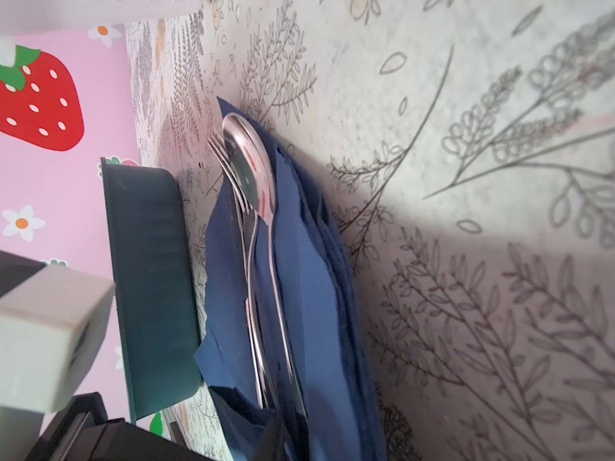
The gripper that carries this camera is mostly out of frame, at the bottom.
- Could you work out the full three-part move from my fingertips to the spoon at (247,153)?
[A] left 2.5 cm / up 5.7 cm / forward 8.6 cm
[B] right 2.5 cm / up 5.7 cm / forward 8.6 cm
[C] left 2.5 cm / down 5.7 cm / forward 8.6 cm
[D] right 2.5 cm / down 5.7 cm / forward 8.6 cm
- A
